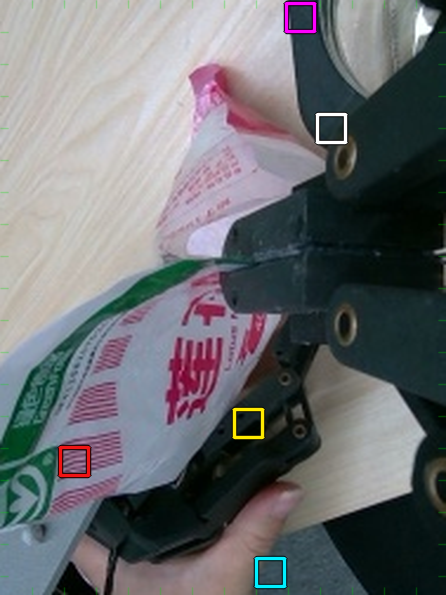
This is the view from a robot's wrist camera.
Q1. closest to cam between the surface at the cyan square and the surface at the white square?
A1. Pretty sure it's the surface at the white square.

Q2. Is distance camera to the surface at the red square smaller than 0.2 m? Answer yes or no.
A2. yes

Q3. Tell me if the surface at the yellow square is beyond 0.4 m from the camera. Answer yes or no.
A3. no

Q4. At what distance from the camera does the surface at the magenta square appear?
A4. About 0.136 m from the camera.

